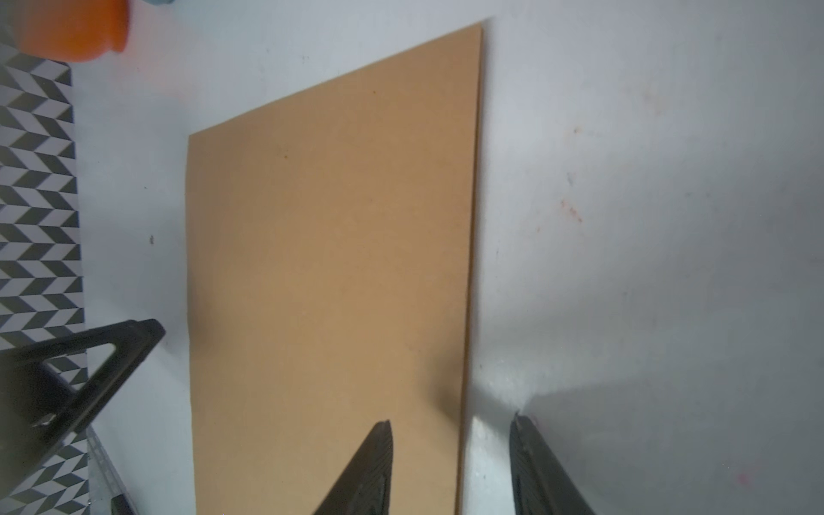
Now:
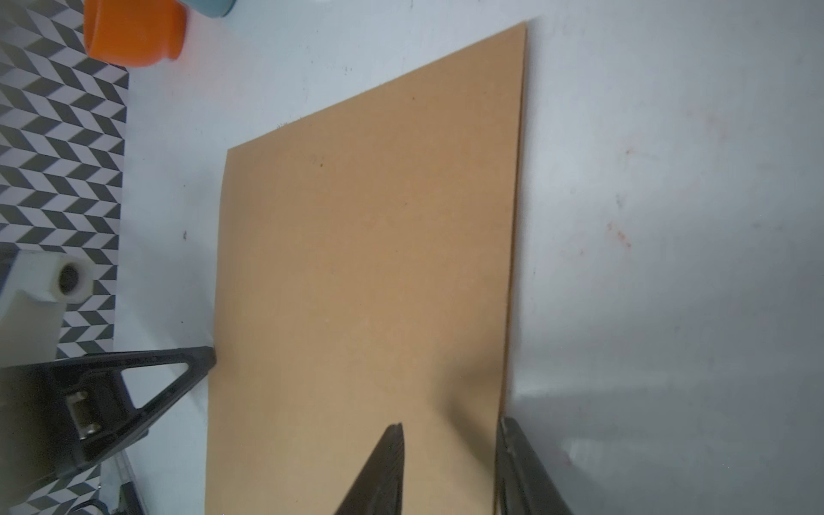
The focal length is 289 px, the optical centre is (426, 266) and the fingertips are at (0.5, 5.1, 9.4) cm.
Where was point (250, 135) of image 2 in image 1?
[211, 122]
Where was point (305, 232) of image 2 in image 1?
[275, 229]
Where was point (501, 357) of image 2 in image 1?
[462, 349]
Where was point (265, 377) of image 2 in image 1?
[248, 374]
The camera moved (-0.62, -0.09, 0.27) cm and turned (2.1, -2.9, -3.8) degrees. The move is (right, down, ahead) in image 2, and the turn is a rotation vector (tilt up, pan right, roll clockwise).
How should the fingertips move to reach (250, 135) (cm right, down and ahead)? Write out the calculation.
In image 1: (211, 122)
Lens distortion: small
Without the rotation = (211, 122) rotated by (-2.1, 2.9, 3.8) degrees = (245, 127)
Parallax in y = 127 − 135 = -8 px, too small to triangulate
Depth by eye ≈ 20.7 cm
Right of the camera ≈ -12.7 cm
Down from the camera ≈ -8.8 cm
From the fingertips = (right, down, depth) − fingertips = (-12.7, -8.8, 20.7) − (0.5, 5.1, 9.4) = (-13.2, -13.9, 11.3) cm
Between the fingers? no
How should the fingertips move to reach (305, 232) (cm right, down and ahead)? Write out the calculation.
In image 1: (275, 229)
Lens distortion: small
Without the rotation = (275, 229) rotated by (-2.1, 2.9, 3.8) degrees = (296, 231)
Parallax in x = 296 − 305 = -9 px, too small to triangulate
Depth by eye ≈ 16.1 cm
Right of the camera = (x − centre x) × depth ÷ focal length = (305 − 426) × 16.1 ÷ 289 = -6.7 cm
Down from the camera = (y − centre y) × depth ÷ focal length = (232 − 266) × 16.1 ÷ 289 = -1.9 cm
From the fingertips = (right, down, depth) − fingertips = (-6.7, -1.9, 16.1) − (0.5, 5.1, 9.4) = (-7.2, -7.0, 6.7) cm
Between the fingers? no
